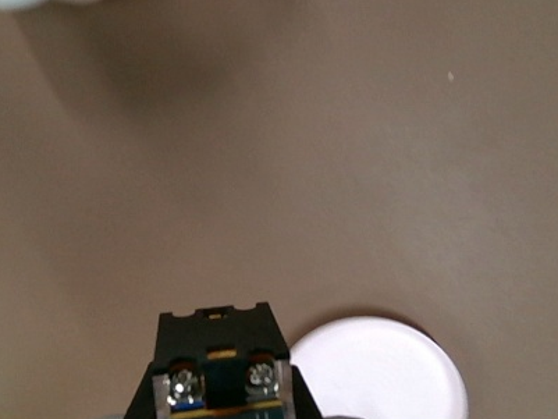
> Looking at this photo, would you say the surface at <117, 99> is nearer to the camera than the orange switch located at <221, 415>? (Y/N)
N
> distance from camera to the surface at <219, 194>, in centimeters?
51.8 cm
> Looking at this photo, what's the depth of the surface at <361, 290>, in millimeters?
528 mm
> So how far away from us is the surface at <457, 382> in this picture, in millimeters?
529 mm
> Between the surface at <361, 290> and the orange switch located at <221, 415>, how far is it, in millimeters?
417 mm
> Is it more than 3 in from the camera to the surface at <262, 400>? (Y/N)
Y
